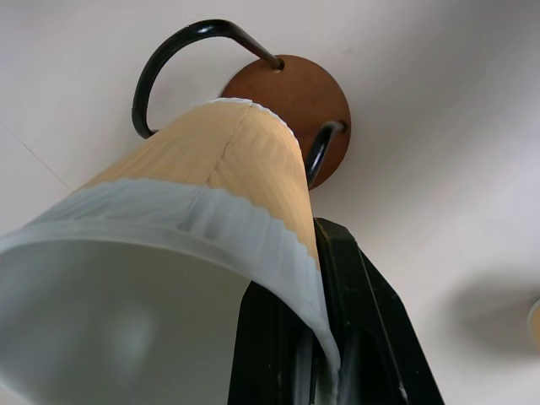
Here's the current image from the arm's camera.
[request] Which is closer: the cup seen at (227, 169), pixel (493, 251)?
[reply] cup seen at (227, 169)
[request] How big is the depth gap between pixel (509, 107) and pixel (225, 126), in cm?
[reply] 12.2
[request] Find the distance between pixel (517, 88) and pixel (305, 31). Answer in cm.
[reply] 14.3
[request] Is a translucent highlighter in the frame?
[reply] no
